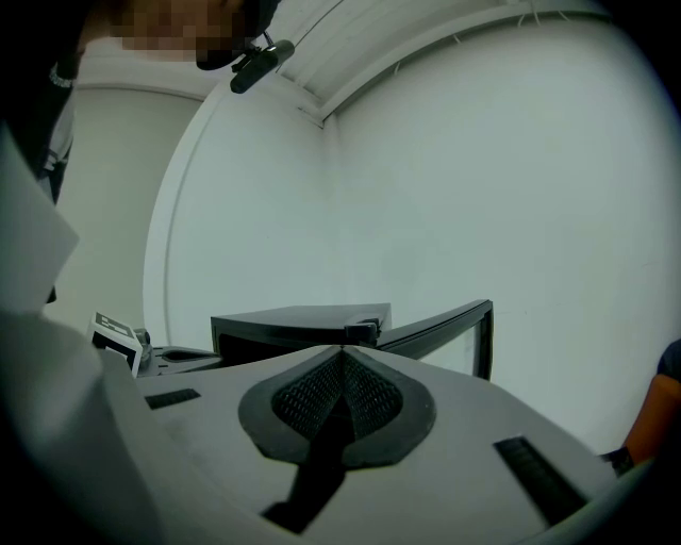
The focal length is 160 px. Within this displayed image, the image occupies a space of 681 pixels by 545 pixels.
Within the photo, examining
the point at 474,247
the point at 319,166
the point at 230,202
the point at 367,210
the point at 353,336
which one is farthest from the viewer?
the point at 319,166

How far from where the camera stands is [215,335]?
0.969ft

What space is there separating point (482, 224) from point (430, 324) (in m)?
0.641

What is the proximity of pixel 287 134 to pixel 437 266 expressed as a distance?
1.338 meters

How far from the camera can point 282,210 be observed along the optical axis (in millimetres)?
882

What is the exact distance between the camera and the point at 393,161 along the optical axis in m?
0.825

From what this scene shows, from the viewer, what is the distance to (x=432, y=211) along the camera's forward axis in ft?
2.264

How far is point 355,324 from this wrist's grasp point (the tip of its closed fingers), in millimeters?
65

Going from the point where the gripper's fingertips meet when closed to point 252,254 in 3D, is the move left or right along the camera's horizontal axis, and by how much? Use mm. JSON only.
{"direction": "left", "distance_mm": 437}

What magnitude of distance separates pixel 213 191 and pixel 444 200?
1.108m

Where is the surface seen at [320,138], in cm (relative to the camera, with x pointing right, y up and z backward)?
(-19.3, 118.2, -120.5)

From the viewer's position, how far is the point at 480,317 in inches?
10.61

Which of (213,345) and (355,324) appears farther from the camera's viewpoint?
(213,345)

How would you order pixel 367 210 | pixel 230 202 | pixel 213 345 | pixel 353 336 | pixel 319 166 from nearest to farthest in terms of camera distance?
pixel 353 336
pixel 213 345
pixel 230 202
pixel 367 210
pixel 319 166

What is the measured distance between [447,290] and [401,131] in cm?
95.2

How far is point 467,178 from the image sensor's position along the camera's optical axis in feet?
1.835

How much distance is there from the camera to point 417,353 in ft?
0.517

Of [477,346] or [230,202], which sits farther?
[230,202]

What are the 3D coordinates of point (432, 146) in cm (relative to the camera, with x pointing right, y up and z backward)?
(47.4, 65.0, -65.4)

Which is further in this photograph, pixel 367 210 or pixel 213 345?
pixel 367 210

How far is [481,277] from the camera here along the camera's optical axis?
0.544 m

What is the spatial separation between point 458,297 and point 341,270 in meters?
0.676

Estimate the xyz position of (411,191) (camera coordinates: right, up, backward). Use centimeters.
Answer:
(36.3, 41.7, -75.9)

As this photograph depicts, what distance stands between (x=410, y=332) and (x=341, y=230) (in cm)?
94.3

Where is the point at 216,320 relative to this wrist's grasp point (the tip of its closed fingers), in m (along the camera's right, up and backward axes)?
(-0.275, -0.061, -0.191)

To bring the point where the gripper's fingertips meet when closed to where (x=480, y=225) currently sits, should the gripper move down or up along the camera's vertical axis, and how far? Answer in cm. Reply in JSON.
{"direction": "up", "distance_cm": 24.3}

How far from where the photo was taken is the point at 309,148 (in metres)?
1.093
